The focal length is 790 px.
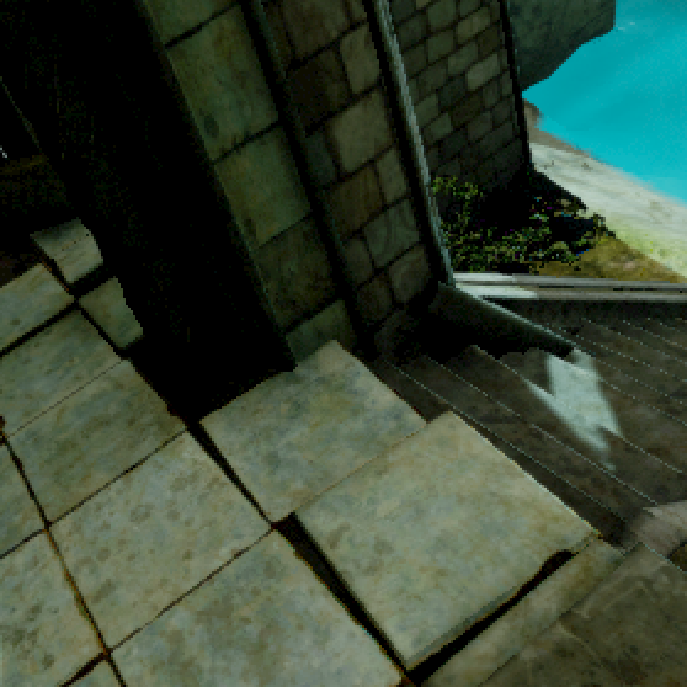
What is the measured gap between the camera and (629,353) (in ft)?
18.6

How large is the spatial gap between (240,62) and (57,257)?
9.37ft

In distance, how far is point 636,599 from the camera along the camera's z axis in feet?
8.59

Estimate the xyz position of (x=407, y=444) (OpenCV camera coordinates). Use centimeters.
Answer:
(22, 40, 328)

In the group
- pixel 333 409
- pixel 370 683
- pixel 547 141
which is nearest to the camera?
pixel 370 683

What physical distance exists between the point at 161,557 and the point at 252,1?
2.23 meters

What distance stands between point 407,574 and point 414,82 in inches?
274

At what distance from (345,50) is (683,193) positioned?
10.4 metres

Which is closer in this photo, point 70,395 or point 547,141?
point 70,395

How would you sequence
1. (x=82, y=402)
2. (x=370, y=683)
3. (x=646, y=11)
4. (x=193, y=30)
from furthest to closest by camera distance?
(x=646, y=11), (x=82, y=402), (x=193, y=30), (x=370, y=683)

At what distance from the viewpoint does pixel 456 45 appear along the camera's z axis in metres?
8.91

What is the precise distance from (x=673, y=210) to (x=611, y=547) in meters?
9.90

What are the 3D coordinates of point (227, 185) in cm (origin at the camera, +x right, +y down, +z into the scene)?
(-50, -66, 324)

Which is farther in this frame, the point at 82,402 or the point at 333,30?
the point at 82,402

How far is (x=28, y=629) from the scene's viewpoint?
9.95 ft

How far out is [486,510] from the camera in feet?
9.74

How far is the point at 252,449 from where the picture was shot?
3537mm

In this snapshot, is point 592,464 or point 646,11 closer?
point 592,464

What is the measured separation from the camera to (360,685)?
260 centimetres

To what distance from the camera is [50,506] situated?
3546mm

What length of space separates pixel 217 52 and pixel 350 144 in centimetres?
84

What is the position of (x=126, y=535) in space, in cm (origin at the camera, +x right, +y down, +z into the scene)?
(-95, 83, 331)

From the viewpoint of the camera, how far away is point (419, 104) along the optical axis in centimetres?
893
